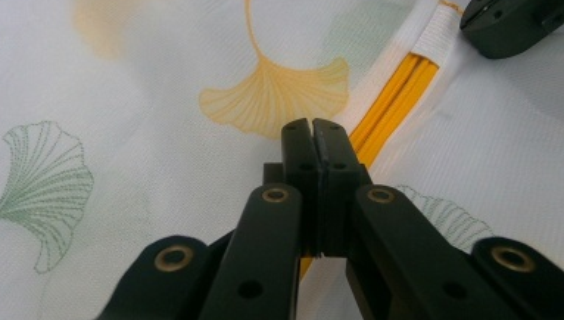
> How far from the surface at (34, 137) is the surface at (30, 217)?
~3.0 cm.
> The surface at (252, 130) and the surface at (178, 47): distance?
~4.8 cm.
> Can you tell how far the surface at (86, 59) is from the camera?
~12.9 cm.
